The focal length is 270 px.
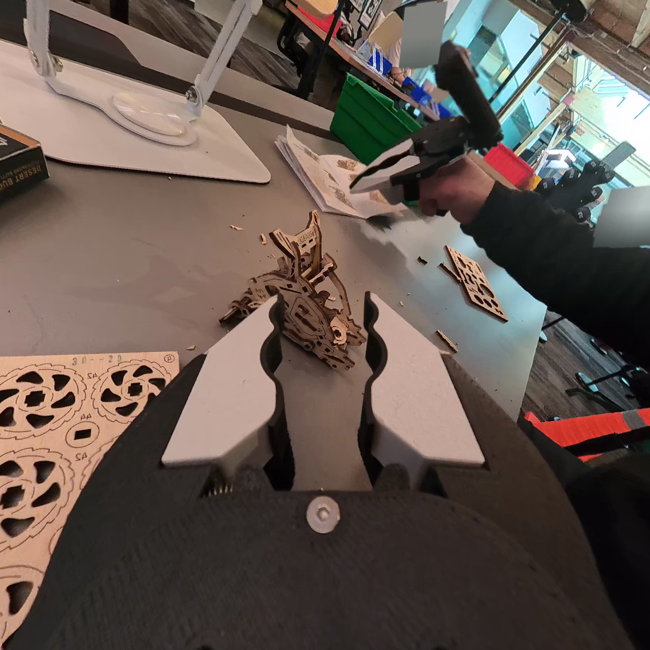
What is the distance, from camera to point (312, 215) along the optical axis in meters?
0.191

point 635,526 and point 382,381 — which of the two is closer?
point 382,381

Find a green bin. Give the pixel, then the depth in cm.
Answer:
(369, 123), 55.6 cm

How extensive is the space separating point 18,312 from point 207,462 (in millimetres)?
149

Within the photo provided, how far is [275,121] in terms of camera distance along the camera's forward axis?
484mm

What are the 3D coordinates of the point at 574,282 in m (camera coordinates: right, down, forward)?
(0.332, -0.056, 0.363)

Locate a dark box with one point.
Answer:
(17, 165)

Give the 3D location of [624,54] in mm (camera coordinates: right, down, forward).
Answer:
(4795, -4328, 4366)

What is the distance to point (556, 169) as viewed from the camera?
287.5 centimetres

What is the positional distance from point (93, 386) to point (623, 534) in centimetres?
36.1

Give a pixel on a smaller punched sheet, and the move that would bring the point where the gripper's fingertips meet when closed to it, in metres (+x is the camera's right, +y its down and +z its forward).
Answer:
(475, 281), offset (0.273, -0.064, 0.344)

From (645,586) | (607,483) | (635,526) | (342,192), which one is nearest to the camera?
(645,586)

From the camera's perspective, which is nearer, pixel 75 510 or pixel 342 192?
pixel 75 510

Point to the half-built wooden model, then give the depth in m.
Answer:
[306, 299], 0.178 m

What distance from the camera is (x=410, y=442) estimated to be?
6.5 cm

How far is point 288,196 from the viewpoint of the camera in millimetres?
344

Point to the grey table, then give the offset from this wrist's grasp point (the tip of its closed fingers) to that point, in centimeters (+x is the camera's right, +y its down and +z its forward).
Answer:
(116, 253), offset (-13.8, -3.2, 2.8)

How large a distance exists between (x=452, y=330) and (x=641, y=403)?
8.882 ft

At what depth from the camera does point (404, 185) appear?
1.231 feet

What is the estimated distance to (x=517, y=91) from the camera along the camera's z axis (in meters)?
4.917

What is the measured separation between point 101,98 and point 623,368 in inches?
134.78

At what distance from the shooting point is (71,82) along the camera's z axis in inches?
9.92
